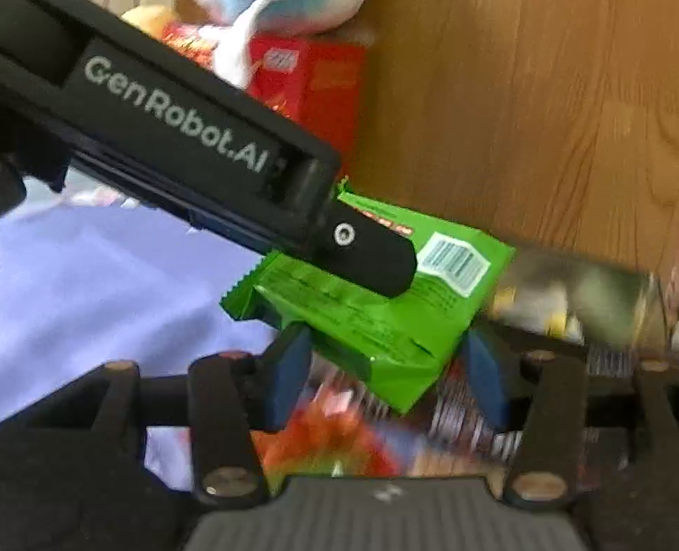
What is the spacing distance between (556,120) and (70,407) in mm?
466

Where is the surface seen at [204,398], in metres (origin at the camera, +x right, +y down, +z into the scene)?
(-0.022, 0.020, 0.082)

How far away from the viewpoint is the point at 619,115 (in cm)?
40.2

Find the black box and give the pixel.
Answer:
(581, 299)

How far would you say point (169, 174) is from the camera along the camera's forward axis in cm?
7.9

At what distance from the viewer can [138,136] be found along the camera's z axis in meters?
0.075

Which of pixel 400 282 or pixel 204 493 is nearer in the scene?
pixel 204 493

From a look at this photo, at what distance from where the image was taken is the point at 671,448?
57 mm

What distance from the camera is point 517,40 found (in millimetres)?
428

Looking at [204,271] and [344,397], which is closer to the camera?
[344,397]

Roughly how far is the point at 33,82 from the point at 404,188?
50.0cm

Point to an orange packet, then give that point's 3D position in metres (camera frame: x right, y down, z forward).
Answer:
(328, 432), at (-0.006, 0.079, 0.255)

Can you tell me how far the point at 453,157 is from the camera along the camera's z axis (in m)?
0.507

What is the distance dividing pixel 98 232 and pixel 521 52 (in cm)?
43.4

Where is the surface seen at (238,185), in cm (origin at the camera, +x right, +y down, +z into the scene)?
(-1.7, -1.5, 8.5)

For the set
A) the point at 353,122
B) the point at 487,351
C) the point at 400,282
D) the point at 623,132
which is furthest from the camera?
the point at 353,122

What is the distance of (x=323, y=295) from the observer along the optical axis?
15.1 centimetres

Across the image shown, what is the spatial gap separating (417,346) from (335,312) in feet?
0.082

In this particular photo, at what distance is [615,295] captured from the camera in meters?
0.290
